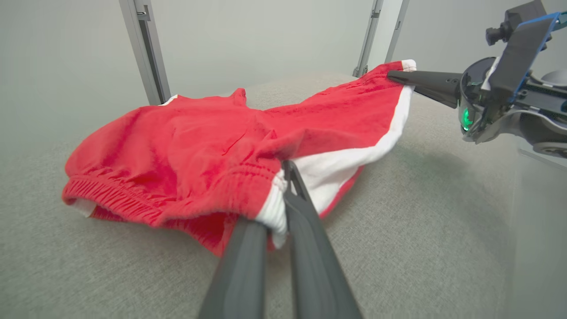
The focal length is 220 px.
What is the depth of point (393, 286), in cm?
15.7
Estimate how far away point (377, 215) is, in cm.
20.4
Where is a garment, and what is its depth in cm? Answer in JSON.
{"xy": [152, 161], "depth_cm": 18.8}
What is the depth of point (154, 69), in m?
0.586
